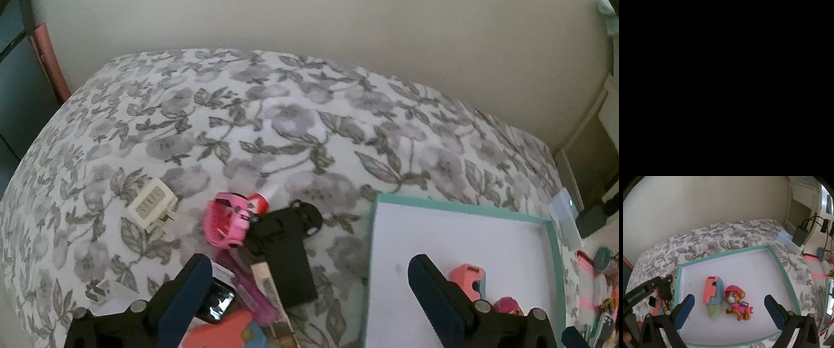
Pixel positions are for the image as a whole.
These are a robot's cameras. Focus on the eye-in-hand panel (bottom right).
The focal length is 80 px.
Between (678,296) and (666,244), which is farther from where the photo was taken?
(666,244)

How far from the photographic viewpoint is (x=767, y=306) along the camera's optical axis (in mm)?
89

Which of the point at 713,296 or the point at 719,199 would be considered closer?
the point at 713,296

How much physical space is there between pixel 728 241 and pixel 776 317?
273 millimetres

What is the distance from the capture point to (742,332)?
0.132m

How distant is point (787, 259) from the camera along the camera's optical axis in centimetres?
22.8

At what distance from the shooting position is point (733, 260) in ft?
0.824

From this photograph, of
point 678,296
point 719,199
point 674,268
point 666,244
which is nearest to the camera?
point 678,296

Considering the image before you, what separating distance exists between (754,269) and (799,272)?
5.97 inches

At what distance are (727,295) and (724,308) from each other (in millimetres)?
38

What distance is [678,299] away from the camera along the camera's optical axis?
7.15 inches

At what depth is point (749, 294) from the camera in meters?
0.185

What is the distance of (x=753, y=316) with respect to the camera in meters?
0.151

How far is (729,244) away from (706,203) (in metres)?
0.304

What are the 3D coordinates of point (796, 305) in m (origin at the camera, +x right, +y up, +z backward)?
(0.156, -0.093, -0.125)

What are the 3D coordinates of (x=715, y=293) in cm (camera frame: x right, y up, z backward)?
(-2.9, -7.1, -17.9)

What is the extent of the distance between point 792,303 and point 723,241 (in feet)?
0.956

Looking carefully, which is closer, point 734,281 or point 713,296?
point 713,296

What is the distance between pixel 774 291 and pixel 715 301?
0.474 feet

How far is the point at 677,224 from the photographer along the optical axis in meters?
0.445

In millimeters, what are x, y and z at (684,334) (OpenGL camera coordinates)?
(-118, -185, -135)

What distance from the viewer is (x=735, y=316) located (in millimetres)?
158

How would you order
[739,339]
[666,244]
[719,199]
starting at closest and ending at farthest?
[739,339], [719,199], [666,244]
